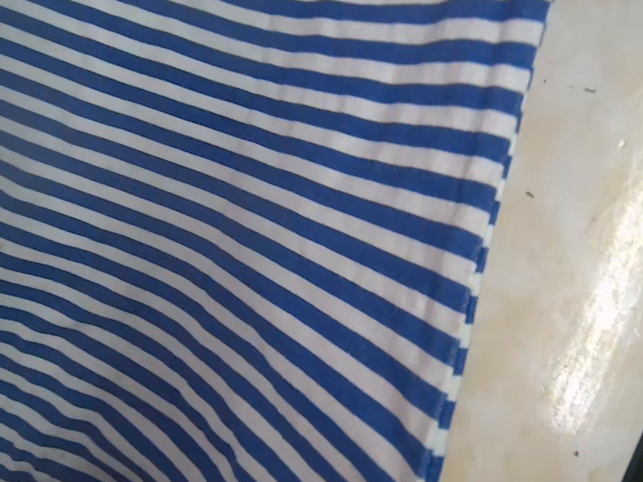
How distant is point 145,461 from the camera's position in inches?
7.24

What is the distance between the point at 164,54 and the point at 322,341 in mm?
102

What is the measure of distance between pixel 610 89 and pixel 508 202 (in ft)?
0.14

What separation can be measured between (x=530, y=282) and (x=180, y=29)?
13.7cm

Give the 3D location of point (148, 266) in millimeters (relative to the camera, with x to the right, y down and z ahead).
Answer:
(-58, 9, 180)

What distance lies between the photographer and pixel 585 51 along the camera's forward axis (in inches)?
5.60

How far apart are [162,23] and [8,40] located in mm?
58

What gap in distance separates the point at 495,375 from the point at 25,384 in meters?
0.17

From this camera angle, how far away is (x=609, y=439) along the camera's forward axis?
0.14m

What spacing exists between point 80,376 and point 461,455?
5.52 inches

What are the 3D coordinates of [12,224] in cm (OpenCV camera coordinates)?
(-10.9, -0.4, 19.6)

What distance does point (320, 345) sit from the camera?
5.86 inches

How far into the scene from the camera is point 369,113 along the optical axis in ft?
0.49

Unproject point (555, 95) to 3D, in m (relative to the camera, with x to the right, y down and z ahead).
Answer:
(0.072, -0.042, 0.145)

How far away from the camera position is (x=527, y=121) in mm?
147

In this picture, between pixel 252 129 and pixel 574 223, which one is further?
pixel 252 129

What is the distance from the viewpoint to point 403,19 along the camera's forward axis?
0.15 m

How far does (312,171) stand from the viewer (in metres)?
0.16

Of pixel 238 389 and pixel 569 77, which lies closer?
pixel 569 77

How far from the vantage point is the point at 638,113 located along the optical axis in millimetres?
139
